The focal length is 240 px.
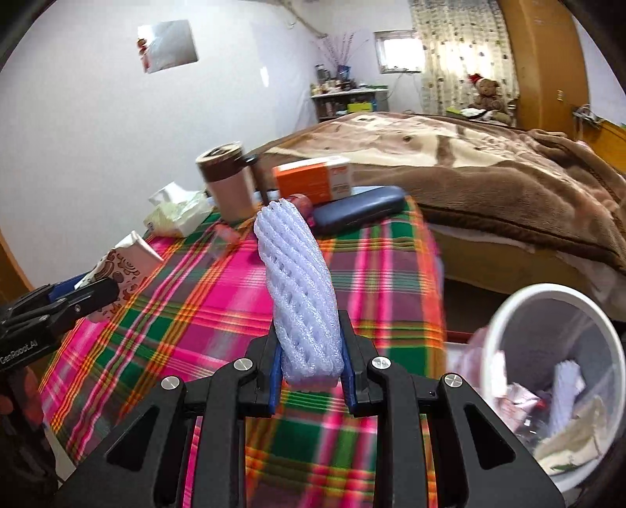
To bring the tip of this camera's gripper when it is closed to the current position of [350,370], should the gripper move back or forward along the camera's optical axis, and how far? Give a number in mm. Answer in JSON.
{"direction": "back", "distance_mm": 54}

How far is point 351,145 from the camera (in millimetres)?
888

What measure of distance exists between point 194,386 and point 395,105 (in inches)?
110.37

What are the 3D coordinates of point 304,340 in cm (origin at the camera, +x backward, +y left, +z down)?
(-8.9, 0.1, 3.1)

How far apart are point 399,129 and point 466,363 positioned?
1.253m

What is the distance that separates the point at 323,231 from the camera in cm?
33.4

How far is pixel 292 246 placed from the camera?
0.416 feet

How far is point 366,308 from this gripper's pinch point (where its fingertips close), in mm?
114

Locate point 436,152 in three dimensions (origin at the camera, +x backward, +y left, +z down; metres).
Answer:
(-0.723, -0.467, -0.389)

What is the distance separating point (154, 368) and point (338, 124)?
141.4 cm

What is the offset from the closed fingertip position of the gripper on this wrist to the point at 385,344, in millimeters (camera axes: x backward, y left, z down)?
(-64, -67, 37)

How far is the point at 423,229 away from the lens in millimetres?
325

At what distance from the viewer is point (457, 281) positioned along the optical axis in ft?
1.840

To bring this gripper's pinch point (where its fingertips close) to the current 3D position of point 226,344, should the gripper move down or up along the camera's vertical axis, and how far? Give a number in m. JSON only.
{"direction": "down", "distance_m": 0.050}

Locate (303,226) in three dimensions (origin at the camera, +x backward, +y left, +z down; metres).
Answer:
(-0.138, 0.002, -0.019)

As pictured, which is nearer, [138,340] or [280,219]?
[280,219]

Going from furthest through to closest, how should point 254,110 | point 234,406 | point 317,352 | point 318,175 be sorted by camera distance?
point 254,110
point 318,175
point 317,352
point 234,406

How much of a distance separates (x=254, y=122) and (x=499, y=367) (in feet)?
6.457

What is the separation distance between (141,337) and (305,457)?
24.8 centimetres

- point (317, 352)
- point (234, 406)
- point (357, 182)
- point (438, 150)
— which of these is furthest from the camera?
point (438, 150)

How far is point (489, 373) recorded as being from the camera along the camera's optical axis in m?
0.140

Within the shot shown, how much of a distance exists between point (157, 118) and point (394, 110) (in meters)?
2.251

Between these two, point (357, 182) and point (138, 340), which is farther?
point (357, 182)

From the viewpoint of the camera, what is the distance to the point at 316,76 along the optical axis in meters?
2.048

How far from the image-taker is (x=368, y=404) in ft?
0.212

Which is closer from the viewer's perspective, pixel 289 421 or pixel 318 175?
pixel 289 421

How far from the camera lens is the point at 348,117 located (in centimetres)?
142.1
